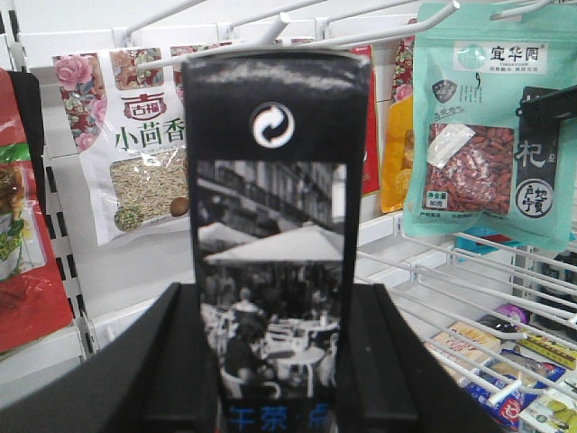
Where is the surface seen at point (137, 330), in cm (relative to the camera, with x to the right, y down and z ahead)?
(-2.8, 2.7, 8.9)

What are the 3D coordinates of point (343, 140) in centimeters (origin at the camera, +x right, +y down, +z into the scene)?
(1.2, -1.0, 8.2)

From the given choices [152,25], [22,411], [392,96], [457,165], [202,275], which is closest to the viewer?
[22,411]

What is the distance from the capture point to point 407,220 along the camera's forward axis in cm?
42.3

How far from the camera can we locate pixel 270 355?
0.09 m

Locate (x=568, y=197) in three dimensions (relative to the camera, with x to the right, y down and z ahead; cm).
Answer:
(23.5, 0.0, 36.2)

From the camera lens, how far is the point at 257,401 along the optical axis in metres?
0.10

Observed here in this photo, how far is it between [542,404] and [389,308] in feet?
2.57

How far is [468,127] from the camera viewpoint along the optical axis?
0.39 metres

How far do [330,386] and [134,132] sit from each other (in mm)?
360

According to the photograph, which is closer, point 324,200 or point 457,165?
point 324,200

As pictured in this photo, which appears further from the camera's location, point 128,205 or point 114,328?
point 114,328

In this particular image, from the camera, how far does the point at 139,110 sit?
0.41 m

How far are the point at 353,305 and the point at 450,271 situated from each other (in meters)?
0.79

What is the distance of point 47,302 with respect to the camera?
36.9 centimetres

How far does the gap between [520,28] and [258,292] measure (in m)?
0.36

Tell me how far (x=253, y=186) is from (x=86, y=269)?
43.8 centimetres

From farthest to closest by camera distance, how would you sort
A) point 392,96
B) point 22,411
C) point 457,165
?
point 392,96, point 457,165, point 22,411

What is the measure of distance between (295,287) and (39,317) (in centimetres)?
35.2

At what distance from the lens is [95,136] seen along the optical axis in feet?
1.28

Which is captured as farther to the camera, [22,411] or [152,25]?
[152,25]

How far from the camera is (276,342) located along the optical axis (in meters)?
0.09

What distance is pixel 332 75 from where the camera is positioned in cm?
8.1
